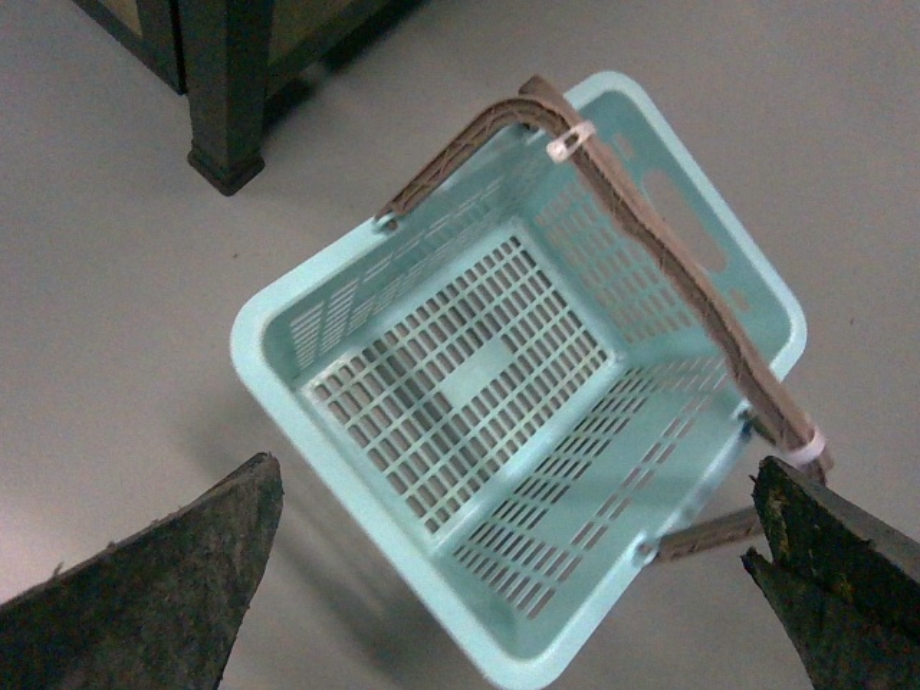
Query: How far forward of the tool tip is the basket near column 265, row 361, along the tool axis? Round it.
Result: About 0.19 meters, forward only.
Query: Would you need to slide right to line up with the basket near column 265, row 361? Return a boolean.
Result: False
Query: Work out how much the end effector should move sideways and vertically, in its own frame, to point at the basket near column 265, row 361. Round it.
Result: The gripper should go 0.11 meters left and 0.09 meters down.
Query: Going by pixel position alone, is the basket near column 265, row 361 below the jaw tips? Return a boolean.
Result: False.
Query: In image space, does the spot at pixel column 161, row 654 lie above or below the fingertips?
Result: The spot at pixel column 161, row 654 appears below the fingertips in the picture.
